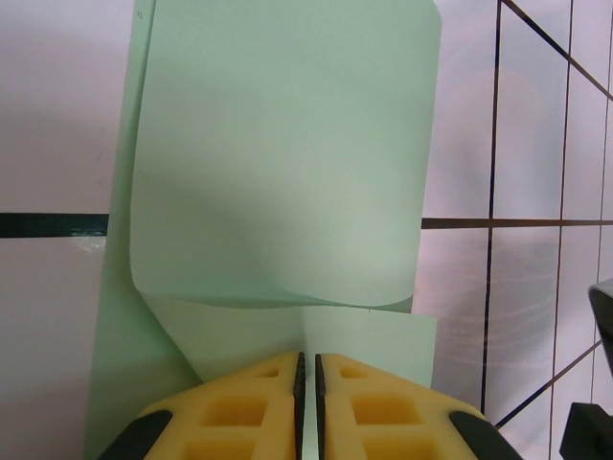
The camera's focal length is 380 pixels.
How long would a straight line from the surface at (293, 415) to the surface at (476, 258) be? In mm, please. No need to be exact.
124 millimetres.

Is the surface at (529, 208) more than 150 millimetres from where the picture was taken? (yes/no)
Yes.

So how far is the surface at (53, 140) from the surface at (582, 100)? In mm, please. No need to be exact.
306 millimetres.

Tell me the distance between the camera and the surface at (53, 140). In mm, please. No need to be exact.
62 millimetres.

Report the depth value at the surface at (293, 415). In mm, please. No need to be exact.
65 millimetres.

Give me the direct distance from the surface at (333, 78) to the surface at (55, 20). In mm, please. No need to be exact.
64 millimetres.

